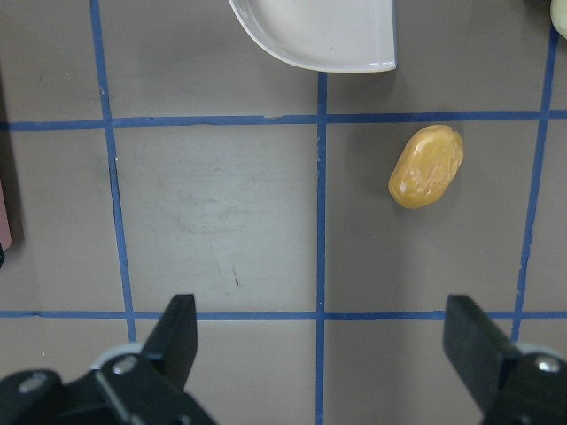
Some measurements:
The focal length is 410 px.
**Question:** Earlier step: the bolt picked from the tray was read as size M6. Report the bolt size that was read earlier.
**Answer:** M6

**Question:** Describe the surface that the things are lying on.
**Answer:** grey surface with a blue line grid

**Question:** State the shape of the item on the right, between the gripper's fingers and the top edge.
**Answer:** rounded, elongated oval

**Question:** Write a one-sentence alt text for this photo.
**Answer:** A gripper's view of a small orange-yellow oval object and part of a white dish on a grey surface marked with blue lines.

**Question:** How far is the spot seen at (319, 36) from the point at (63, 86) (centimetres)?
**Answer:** 28.4

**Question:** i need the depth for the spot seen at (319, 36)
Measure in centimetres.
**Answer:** 43.2

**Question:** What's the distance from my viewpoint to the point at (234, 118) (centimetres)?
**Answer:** 45.4

